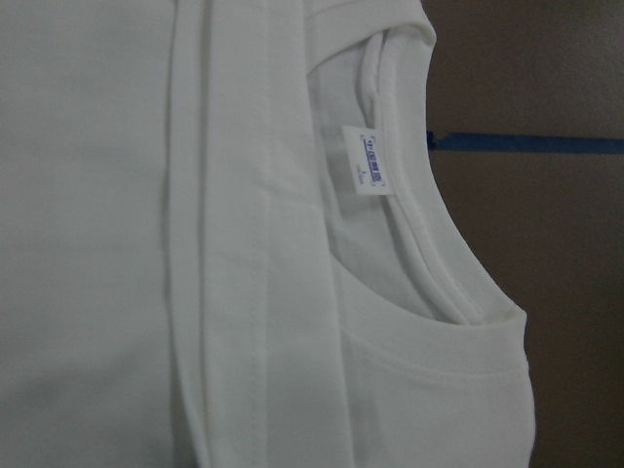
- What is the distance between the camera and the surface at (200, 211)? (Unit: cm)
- 15.8 cm
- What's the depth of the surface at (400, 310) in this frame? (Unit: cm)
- 18.0 cm
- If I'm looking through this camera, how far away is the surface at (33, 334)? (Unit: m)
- 0.131 m
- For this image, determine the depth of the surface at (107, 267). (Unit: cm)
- 14.3 cm
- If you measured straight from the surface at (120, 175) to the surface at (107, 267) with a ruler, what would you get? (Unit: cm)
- 3.2 cm
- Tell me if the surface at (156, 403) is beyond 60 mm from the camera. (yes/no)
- Yes
